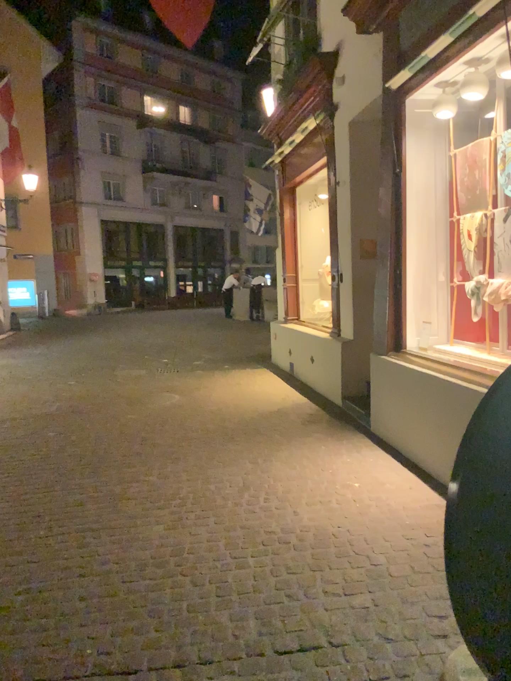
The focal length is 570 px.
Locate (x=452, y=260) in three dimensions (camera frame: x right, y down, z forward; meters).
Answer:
(1.50, -0.55, 4.32)

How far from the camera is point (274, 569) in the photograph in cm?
281

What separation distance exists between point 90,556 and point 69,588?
31 cm

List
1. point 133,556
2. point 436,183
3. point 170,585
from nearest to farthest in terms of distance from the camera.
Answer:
point 170,585
point 133,556
point 436,183

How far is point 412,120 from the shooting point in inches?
179

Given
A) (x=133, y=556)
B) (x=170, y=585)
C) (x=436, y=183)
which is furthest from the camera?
(x=436, y=183)

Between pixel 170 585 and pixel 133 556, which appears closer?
pixel 170 585

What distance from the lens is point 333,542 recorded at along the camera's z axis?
9.94 feet

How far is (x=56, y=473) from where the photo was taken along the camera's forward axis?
4.47 meters

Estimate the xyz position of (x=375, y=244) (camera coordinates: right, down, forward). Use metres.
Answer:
(1.06, -0.77, 4.96)

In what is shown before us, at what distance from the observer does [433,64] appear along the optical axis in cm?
387

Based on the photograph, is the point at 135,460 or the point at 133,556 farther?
the point at 135,460

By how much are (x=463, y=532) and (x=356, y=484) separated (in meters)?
2.49

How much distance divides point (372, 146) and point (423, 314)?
154 cm

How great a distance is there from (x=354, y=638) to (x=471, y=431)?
136 centimetres

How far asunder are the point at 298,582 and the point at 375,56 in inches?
169

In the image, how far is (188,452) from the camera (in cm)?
479

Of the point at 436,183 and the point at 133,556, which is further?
the point at 436,183

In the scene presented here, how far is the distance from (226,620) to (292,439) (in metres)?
2.56

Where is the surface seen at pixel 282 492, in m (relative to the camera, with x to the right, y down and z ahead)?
(0.18, 1.06, 3.78)

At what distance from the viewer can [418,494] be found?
11.7 ft

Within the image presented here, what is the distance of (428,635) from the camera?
2.23m

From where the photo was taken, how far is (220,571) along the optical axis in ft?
9.28
